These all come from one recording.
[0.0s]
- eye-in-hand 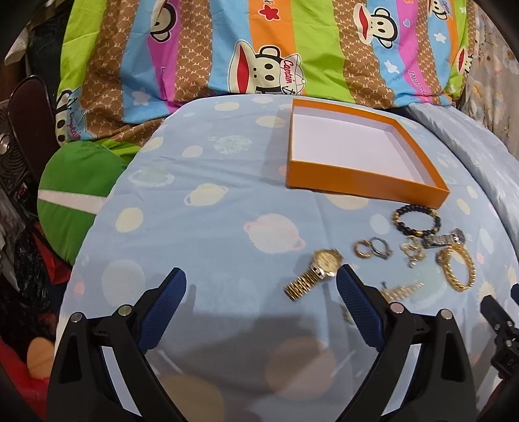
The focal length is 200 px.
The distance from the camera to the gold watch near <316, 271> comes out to 5.3 inches.
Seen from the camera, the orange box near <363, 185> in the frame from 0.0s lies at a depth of 7.2 inches.
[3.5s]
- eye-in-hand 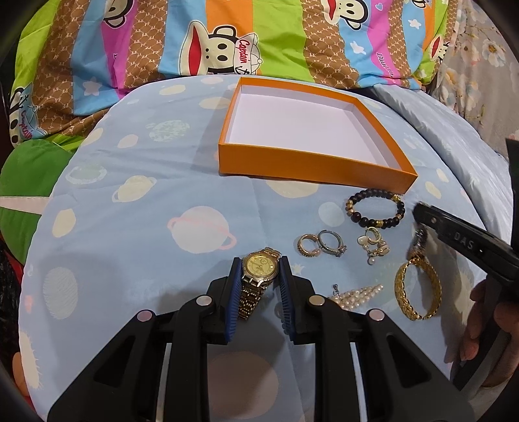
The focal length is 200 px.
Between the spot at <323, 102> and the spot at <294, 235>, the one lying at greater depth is the spot at <323, 102>.
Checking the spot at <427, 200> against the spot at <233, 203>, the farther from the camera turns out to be the spot at <427, 200>.
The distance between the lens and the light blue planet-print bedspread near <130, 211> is 5.6 inches.
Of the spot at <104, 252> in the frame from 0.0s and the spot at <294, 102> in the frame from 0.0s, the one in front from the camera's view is the spot at <104, 252> in the frame from 0.0s.
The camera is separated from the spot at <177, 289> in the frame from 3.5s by 4.5 inches.
